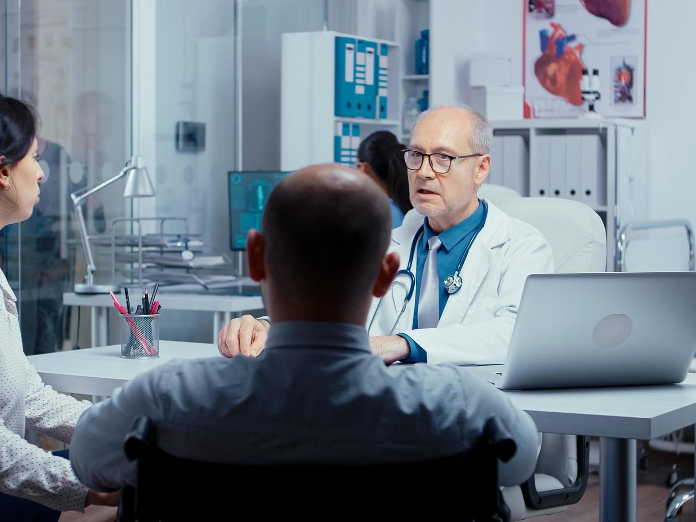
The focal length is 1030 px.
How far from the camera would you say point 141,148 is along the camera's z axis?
4.76m

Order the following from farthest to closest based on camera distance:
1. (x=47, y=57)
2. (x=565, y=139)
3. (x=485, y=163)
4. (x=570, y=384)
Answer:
1. (x=565, y=139)
2. (x=47, y=57)
3. (x=485, y=163)
4. (x=570, y=384)

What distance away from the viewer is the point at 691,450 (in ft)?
13.9

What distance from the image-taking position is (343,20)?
20.0 ft

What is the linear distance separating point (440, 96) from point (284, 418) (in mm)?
4834

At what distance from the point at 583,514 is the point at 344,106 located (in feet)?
8.57

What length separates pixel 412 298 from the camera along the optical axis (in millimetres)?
2250

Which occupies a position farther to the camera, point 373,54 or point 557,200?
point 373,54

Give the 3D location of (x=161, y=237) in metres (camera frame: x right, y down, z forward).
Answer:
(-0.78, -0.10, 4.30)

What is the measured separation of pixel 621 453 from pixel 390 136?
2.43 m

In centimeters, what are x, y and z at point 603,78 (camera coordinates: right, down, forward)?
(143, -103, 583)

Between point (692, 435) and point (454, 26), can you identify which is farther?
point (454, 26)

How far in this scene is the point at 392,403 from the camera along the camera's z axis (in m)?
0.97

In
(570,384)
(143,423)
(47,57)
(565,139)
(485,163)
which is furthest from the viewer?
(565,139)

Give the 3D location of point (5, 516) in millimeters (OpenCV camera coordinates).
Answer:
(-540, 404, 1618)

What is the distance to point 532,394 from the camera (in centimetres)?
161

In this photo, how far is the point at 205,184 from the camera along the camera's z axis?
528 cm

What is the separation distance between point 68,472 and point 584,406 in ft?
2.50

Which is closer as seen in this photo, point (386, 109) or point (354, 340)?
point (354, 340)

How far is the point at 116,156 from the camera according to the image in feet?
15.0

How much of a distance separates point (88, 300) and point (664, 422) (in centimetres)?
282

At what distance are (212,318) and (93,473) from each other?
4.11 meters

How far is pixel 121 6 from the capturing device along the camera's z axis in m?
4.62
